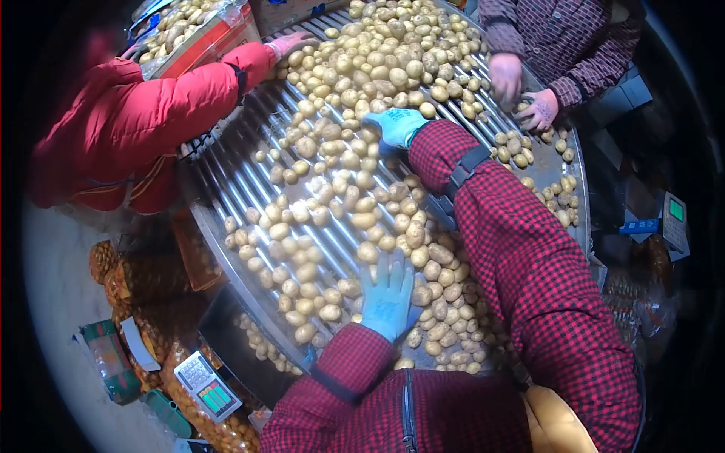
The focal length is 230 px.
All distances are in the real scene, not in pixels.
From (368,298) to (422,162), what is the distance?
0.831 feet

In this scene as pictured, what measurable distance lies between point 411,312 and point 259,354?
0.616 meters

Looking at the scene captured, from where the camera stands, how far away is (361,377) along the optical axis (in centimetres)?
31.8

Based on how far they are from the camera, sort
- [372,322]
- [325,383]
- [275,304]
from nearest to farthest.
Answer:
[325,383] < [372,322] < [275,304]

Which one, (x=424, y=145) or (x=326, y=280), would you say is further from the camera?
(x=326, y=280)

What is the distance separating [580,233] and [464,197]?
51.3 centimetres

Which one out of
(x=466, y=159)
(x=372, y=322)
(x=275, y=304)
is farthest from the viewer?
(x=275, y=304)

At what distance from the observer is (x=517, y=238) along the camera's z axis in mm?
220

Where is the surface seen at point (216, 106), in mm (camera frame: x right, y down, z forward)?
(-291, -229, 302)

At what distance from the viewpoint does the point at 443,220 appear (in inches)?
13.52

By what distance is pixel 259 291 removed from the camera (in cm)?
46.7

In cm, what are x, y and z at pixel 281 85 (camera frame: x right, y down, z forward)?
(-24.7, -38.5, 48.1)

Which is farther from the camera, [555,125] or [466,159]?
[555,125]

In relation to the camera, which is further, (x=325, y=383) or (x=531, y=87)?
(x=531, y=87)

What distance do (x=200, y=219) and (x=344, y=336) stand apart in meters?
0.415

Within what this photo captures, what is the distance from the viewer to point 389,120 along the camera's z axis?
36.6 centimetres

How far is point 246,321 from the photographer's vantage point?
2.282ft

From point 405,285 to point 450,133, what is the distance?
281mm

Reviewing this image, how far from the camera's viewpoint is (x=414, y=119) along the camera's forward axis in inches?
13.86

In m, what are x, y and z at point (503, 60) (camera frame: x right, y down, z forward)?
(0.298, -0.400, 0.367)

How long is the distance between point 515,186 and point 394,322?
303 mm

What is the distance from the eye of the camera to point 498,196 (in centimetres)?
24.0

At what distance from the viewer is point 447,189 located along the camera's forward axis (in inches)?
12.06
